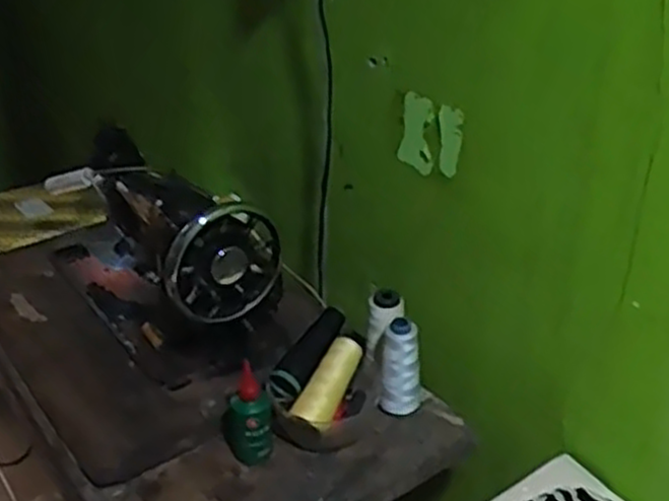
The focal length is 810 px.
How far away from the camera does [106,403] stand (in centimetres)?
93.5

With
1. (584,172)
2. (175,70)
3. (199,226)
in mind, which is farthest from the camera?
(175,70)

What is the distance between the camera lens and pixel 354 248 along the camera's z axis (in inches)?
40.38

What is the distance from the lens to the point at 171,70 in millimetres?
1473

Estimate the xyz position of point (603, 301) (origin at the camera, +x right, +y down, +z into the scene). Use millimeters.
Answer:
(247, 47, 748)

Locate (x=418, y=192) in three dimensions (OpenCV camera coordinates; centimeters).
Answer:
(9.5, -6.6, 91.6)

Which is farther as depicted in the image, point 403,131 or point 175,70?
point 175,70

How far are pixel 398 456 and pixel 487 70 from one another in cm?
41.4

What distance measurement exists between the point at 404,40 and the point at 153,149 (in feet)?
2.39

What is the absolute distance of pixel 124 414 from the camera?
0.91m

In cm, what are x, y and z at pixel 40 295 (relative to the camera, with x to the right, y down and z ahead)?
(-40.8, 6.3, 110.8)

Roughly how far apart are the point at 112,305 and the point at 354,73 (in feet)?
1.46

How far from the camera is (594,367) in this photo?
78.2 cm

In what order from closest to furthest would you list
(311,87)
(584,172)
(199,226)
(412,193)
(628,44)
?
1. (628,44)
2. (584,172)
3. (199,226)
4. (412,193)
5. (311,87)

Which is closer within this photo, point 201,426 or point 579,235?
point 579,235

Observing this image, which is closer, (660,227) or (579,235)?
(660,227)

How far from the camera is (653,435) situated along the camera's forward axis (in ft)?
2.46

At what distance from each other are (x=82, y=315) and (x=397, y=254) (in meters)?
0.44

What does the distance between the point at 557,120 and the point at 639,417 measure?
0.938 ft

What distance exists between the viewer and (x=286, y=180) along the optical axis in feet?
3.85

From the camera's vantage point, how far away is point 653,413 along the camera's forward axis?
0.74m

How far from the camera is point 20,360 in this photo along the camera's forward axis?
40.40 inches

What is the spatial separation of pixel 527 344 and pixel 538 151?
200mm
